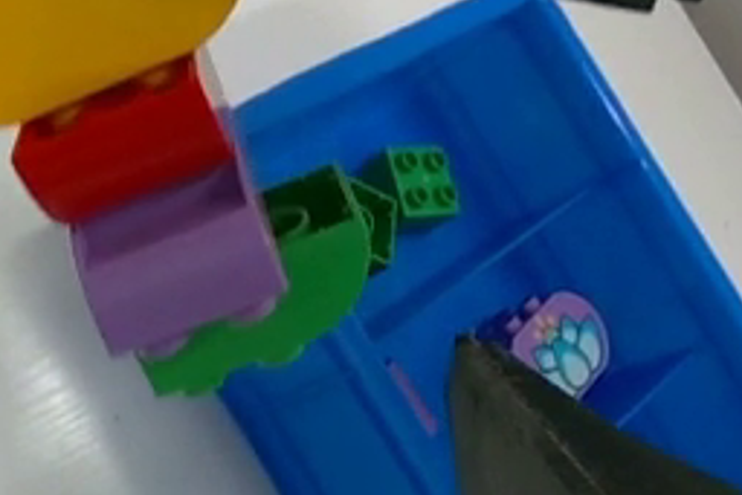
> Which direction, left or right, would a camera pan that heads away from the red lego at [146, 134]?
right
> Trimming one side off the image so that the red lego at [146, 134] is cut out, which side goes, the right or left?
left
